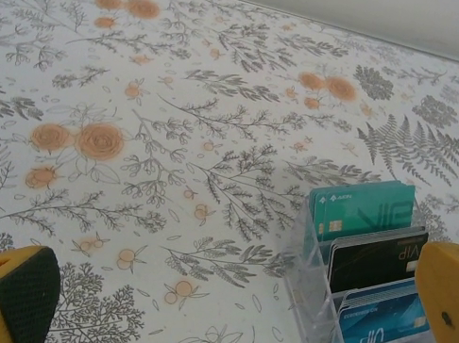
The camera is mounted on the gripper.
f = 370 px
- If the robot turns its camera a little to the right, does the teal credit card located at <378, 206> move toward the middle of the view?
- Yes.
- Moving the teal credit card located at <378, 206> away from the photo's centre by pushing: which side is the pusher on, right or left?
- Left.
